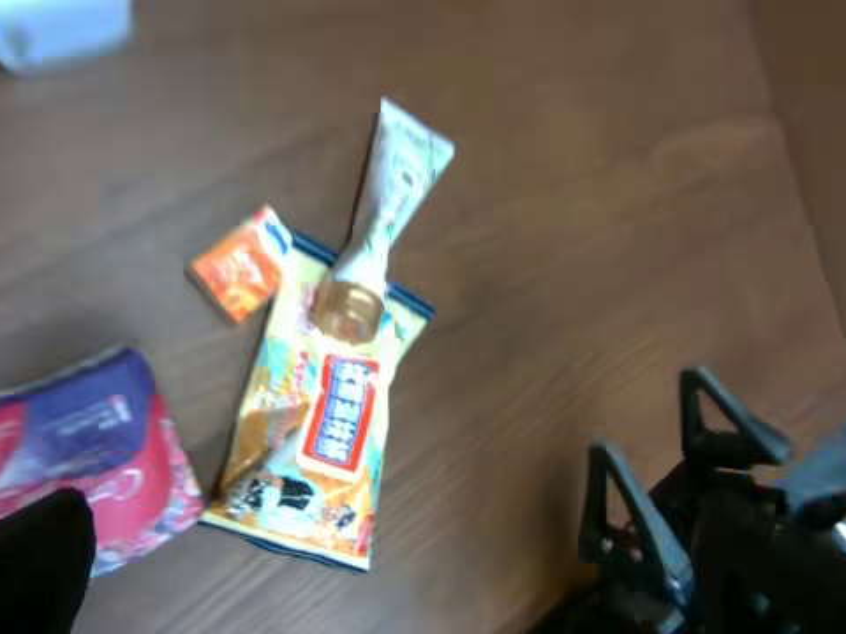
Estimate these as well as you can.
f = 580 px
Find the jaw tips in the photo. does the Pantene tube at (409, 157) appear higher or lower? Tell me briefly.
In the photo, the Pantene tube at (409, 157) appears higher than the jaw tips.
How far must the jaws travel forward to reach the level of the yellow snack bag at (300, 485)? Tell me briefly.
9.3 in more.
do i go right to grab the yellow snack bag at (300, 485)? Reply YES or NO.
NO.
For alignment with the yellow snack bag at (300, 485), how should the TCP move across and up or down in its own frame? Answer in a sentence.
Shift 2.2 in to the left and 8.2 in down.
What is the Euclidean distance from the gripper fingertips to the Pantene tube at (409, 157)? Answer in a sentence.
It's 16.1 in.
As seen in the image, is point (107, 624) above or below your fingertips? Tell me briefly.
Point (107, 624) appears below the fingertips in the image.
